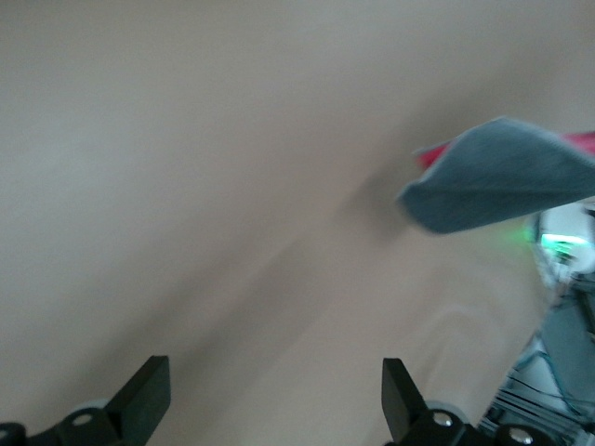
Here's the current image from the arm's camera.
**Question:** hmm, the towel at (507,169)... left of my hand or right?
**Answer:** right

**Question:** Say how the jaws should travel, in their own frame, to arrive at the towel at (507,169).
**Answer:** right 27.7 cm, up 11.0 cm, forward 31.0 cm

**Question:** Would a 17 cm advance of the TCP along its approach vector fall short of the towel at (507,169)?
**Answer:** yes

